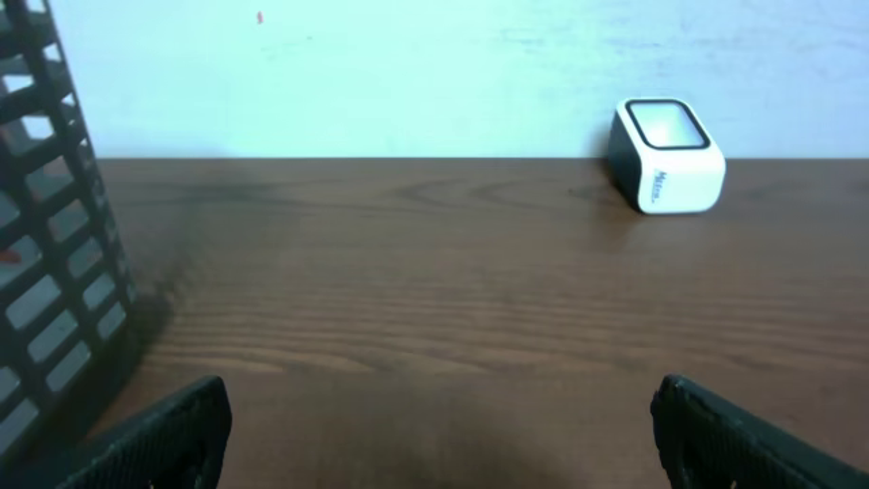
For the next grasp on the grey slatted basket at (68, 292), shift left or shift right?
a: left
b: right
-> a
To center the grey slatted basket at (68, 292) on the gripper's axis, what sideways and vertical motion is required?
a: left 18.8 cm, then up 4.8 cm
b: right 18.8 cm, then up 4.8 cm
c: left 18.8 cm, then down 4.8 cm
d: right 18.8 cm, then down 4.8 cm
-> c
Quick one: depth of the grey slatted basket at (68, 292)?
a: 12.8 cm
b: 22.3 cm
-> b
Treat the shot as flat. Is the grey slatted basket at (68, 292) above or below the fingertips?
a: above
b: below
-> a
